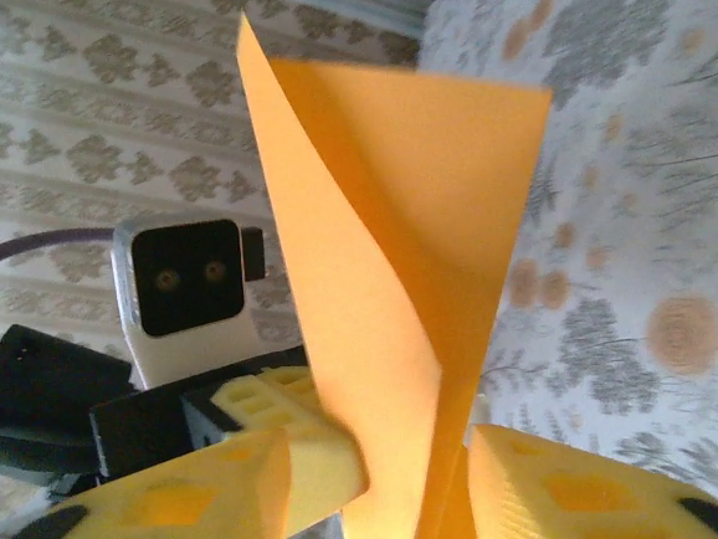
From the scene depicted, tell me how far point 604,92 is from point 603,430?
221 millimetres

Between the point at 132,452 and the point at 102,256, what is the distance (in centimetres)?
60.1

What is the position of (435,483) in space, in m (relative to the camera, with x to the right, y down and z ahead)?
(0.018, 0.050, 0.112)

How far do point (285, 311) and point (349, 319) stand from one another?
2.115ft

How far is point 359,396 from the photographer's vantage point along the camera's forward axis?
0.409 ft

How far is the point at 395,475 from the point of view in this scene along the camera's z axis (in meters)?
0.119

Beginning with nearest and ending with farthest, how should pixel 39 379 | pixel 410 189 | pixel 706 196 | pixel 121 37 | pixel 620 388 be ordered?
pixel 410 189, pixel 39 379, pixel 706 196, pixel 620 388, pixel 121 37

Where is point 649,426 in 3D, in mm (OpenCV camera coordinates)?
(155, 84, 252)

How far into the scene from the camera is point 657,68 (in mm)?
280

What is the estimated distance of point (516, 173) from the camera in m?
0.100

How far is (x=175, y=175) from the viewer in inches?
28.15

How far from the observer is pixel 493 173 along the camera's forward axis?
10.1 cm

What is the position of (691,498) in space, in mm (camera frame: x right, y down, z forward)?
(43, 30, 62)

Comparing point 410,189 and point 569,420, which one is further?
point 569,420

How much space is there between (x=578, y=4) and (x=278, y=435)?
1.338 feet

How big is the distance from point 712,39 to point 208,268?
0.924 feet

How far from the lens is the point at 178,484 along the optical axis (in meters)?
0.072

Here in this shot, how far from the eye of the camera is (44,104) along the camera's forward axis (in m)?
0.669

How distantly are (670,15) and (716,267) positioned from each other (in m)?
0.158

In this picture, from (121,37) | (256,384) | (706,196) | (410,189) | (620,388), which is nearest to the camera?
(410,189)

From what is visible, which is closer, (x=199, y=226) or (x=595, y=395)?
(x=199, y=226)

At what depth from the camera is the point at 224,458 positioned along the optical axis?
0.253 ft

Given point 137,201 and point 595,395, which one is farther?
point 137,201
